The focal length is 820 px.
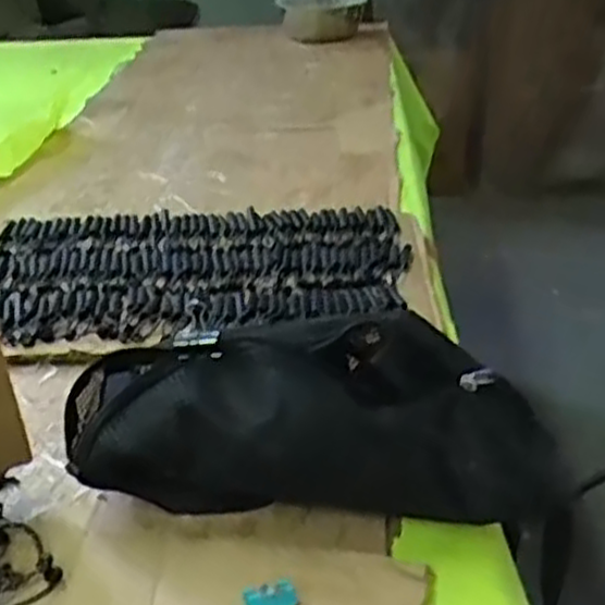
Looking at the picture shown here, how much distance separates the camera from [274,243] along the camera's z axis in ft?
2.543

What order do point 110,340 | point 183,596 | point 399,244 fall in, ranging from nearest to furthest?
point 183,596
point 110,340
point 399,244

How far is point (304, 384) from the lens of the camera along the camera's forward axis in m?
0.445

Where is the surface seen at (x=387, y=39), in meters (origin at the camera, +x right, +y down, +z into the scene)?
(0.159, -0.491, 1.549)

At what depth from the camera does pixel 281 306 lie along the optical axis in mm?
666

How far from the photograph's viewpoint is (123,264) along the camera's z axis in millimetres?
740

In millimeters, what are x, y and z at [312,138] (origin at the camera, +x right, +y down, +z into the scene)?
(13, -202, 1018)

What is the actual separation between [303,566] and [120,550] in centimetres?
10.2

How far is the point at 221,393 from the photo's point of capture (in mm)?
446

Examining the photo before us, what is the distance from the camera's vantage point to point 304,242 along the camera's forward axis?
77.2 cm

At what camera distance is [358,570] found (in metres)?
0.437

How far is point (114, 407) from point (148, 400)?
0.020 m

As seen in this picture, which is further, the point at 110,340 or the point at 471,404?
the point at 110,340

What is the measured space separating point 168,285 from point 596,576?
131.5 centimetres

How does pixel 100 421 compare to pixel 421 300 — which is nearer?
pixel 100 421

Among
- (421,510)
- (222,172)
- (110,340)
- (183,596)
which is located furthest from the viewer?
(222,172)

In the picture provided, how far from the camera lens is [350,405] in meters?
0.448

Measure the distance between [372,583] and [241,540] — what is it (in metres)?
0.079

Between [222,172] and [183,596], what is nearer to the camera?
[183,596]

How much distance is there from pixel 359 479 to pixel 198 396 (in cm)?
10.1

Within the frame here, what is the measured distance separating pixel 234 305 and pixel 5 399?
0.789 ft

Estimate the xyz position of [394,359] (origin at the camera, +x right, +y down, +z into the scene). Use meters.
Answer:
(0.051, 0.032, 0.460)

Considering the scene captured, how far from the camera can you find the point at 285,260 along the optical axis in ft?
2.424
